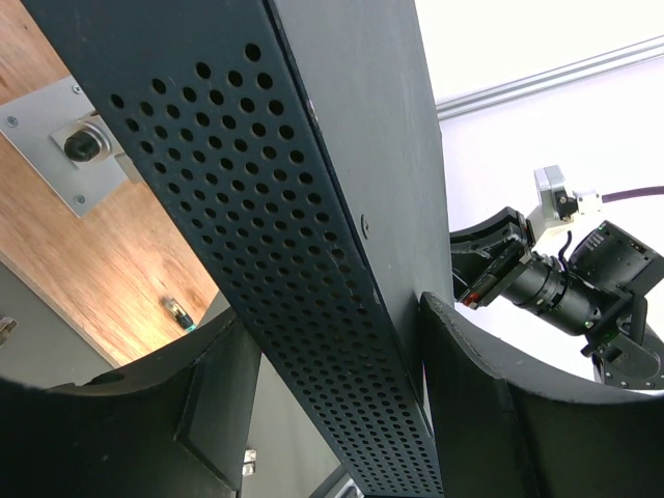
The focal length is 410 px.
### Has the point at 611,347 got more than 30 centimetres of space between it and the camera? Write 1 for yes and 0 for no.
1

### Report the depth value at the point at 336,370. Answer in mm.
125 millimetres

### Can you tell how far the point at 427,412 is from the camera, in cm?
13.8 centimetres

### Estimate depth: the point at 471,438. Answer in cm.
8.1 centimetres

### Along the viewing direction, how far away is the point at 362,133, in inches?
4.3 inches

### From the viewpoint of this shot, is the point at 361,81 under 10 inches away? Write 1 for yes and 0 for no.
1

